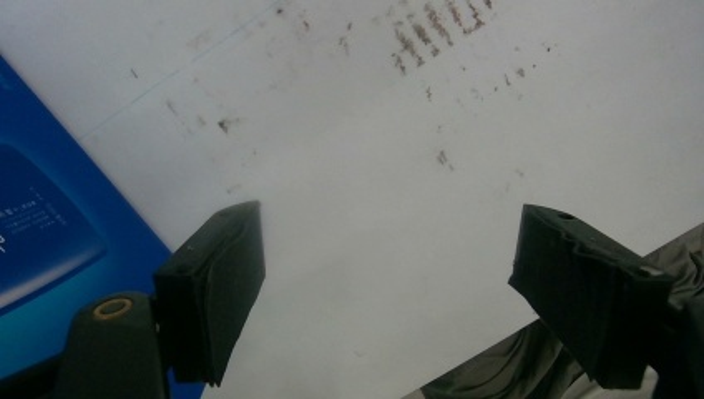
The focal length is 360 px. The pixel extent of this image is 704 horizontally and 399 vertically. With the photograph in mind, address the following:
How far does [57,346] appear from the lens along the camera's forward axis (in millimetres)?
141

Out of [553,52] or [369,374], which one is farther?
[369,374]

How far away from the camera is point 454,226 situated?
263 mm

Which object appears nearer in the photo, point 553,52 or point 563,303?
point 563,303

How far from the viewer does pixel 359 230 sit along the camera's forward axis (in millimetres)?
255

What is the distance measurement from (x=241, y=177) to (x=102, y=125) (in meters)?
0.088

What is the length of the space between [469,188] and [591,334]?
0.191 metres

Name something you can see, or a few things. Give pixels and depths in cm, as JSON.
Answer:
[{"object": "box", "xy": [50, 241], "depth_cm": 16.3}]

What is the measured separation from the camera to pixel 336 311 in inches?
10.69

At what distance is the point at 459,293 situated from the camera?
27.9 centimetres

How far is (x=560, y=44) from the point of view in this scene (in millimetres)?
235

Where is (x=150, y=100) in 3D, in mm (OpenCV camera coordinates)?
(-123, -60, 218)

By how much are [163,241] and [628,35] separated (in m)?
0.340

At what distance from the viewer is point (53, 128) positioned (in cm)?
20.5

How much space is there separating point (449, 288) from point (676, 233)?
18.9 centimetres

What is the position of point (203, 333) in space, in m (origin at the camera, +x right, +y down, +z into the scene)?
(-0.029, 0.026, 0.069)

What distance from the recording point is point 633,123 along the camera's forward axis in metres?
0.255

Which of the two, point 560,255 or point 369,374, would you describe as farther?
point 369,374
